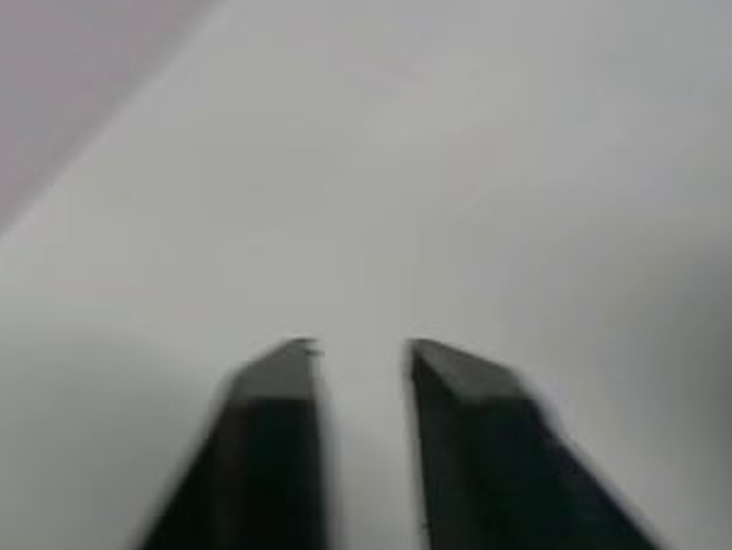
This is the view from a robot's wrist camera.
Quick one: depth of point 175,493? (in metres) Around 0.074 m.
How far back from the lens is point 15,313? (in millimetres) Around 164 mm.
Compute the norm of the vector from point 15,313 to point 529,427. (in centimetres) Around 11.3 cm.
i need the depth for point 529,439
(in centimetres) Around 7.8 cm.
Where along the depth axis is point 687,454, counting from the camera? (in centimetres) Around 13.0 cm.
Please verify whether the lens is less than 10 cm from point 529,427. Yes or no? Yes.
